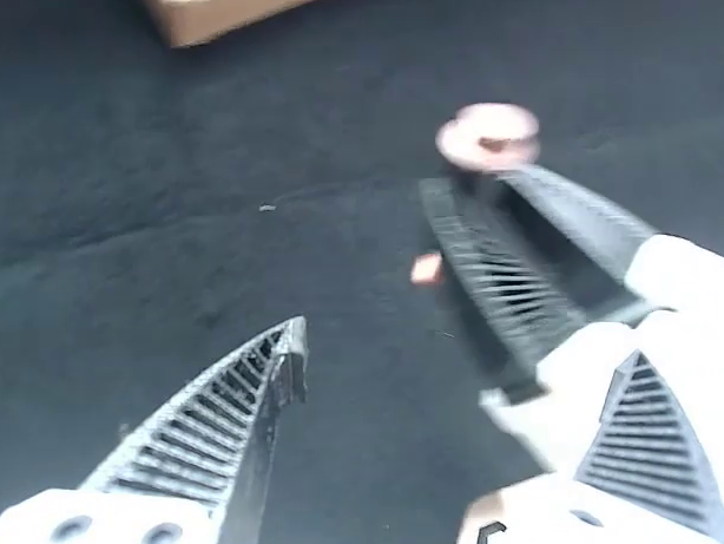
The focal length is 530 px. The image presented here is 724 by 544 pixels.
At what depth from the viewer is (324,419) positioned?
29.7cm

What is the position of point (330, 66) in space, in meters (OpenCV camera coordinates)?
(-0.020, -0.133, 0.345)

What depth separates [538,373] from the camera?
0.423ft

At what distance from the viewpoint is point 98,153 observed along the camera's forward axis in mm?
295

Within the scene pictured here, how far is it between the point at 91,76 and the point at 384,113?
6.89 inches

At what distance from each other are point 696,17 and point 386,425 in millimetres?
433

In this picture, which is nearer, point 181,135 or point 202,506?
point 202,506

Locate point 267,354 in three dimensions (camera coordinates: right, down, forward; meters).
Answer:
(-0.020, 0.018, 0.115)

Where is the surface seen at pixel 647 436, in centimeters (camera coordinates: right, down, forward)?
(4.9, 2.8, 9.1)

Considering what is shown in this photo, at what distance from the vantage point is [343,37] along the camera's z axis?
353 mm

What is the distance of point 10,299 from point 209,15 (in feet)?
0.626

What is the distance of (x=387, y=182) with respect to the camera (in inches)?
13.31

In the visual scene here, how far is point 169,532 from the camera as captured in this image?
7.2 centimetres

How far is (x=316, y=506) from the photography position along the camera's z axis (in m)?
0.286

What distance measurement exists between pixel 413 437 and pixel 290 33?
0.262 m

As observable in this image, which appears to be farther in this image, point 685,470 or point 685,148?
point 685,148

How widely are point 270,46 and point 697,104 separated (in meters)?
0.339

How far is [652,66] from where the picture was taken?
1.391 ft

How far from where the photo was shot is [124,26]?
314 millimetres

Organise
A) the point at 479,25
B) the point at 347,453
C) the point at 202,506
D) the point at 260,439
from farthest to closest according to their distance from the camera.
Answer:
the point at 479,25 → the point at 347,453 → the point at 260,439 → the point at 202,506

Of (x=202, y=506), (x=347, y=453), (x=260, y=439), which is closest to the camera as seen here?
(x=202, y=506)

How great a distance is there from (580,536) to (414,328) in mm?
251

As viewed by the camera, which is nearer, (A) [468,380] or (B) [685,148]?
(A) [468,380]
